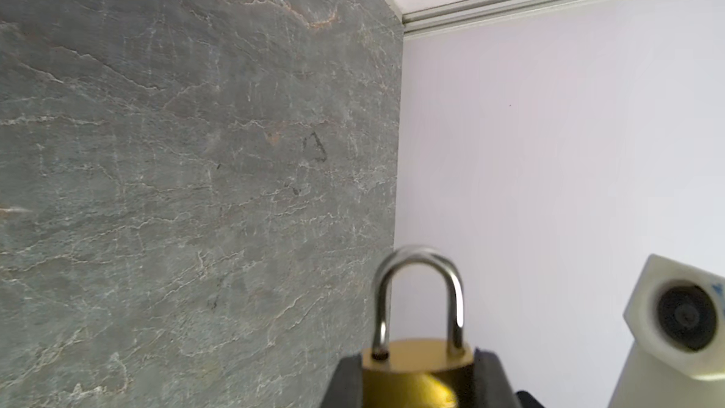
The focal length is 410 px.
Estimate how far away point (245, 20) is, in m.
0.421
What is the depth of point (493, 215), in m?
0.694
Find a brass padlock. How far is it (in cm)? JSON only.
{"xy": [419, 372], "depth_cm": 8.2}
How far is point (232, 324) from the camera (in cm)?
38.0
